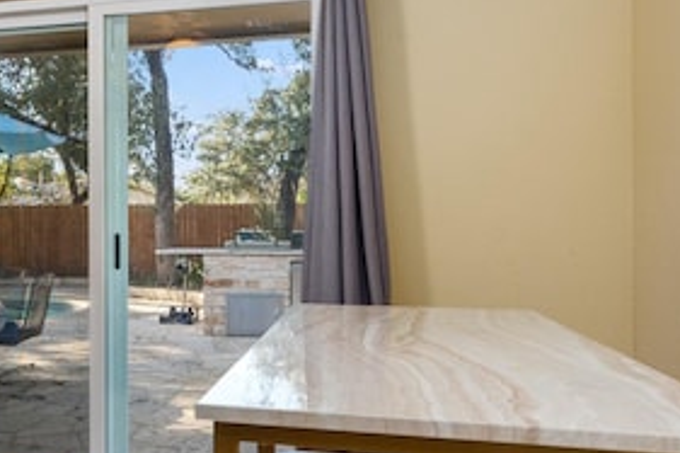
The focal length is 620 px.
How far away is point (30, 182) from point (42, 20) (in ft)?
2.26

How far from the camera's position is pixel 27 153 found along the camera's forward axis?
7.98 feet

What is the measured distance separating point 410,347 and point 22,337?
1940 millimetres

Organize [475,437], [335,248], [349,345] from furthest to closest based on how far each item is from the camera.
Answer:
[335,248] → [349,345] → [475,437]

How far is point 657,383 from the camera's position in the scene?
1126 millimetres

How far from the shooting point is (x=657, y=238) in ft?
7.16

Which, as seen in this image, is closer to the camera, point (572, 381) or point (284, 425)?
point (284, 425)

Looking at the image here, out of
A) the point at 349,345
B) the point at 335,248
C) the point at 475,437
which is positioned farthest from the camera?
the point at 335,248

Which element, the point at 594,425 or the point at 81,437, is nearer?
the point at 594,425

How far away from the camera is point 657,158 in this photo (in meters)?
2.18

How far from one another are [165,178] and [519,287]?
1.39 meters

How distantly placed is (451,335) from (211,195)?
4.27ft

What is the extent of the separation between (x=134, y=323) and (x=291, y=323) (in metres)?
1.18

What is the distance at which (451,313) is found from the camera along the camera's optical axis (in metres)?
1.80

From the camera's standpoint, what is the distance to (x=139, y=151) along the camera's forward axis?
8.01ft

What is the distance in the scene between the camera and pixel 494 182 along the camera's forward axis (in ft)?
7.70

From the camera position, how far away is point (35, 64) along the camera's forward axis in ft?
8.00

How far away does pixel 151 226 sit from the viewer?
96.0 inches

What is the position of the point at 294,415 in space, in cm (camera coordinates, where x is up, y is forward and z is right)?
(-26, 87, -7)

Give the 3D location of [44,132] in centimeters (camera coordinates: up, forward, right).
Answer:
(41, 242, -127)

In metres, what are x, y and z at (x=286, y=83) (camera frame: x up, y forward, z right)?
(0.56, 2.43, -0.24)

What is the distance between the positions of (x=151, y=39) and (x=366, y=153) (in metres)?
1.02

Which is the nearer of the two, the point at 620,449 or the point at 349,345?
the point at 620,449
